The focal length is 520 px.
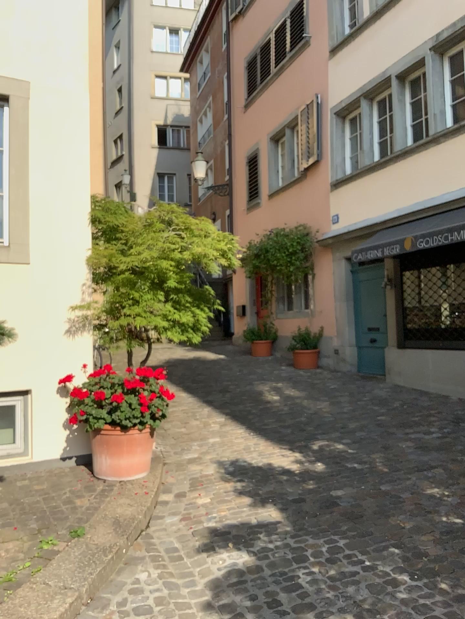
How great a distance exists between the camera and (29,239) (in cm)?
428

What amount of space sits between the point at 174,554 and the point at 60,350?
2.08m

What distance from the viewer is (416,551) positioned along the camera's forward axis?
2.88 meters

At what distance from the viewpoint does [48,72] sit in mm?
4414

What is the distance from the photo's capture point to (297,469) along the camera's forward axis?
169 inches

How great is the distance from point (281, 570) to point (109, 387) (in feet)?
6.37

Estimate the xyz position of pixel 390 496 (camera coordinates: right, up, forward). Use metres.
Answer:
(1.10, -1.33, 3.66)

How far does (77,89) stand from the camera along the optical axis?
451 centimetres

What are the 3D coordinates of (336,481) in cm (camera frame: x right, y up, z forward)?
(79, -133, 398)

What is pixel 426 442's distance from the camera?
4961 mm

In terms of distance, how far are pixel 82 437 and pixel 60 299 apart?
46.7 inches

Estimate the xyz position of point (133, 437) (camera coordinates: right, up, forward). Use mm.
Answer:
(-763, -991, 3961)

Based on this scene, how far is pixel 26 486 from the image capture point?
3713 millimetres

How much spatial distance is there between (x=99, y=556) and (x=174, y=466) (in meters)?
1.75

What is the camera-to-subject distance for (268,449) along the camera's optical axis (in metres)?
4.91

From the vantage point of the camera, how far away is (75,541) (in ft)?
9.41

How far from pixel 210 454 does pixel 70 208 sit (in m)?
2.54

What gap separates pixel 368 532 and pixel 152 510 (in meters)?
1.41
